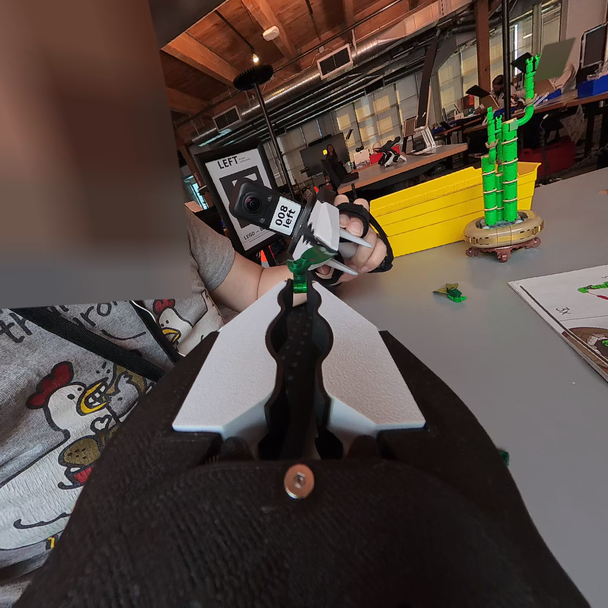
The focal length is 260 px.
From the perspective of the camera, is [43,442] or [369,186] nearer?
[43,442]

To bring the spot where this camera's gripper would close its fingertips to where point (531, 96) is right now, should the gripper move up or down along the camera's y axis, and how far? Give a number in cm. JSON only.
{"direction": "up", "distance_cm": 23.9}

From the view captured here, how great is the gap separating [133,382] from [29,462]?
81 mm

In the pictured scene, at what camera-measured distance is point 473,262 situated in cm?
42.4

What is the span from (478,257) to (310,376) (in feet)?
1.19

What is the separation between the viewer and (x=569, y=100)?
2120 millimetres

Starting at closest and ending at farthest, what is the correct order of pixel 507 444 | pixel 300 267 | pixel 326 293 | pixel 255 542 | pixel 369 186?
pixel 255 542, pixel 326 293, pixel 300 267, pixel 507 444, pixel 369 186

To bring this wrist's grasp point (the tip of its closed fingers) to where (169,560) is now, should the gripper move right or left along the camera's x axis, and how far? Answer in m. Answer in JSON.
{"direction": "left", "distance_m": 0.020}

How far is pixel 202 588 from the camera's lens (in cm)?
3.8

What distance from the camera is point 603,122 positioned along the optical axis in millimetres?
2160

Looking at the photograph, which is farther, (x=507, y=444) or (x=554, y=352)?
(x=554, y=352)

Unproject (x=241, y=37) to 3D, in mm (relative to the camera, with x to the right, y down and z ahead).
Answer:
(-1079, -4592, 4401)

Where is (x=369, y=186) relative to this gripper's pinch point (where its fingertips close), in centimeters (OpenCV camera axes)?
(42.1, -74.2, 148.3)

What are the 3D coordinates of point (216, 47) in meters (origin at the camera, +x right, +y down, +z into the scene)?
(-1.552, -4.522, 4.505)

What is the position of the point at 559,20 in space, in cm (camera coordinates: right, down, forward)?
(472.5, -524.0, 471.3)

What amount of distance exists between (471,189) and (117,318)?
1.880 feet

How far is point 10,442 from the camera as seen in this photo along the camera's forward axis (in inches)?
7.00

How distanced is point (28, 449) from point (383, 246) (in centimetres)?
34.5

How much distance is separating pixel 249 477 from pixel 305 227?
25.4 centimetres

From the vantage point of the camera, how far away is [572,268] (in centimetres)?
32.9

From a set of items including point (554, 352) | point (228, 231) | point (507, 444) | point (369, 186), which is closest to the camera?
point (507, 444)

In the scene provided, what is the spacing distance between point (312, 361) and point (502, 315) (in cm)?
22.9

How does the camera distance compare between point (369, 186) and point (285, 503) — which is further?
point (369, 186)

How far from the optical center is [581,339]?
0.23 metres

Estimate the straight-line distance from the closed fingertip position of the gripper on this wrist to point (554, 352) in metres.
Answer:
0.25

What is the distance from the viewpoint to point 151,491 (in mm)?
52

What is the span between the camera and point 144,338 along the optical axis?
269mm
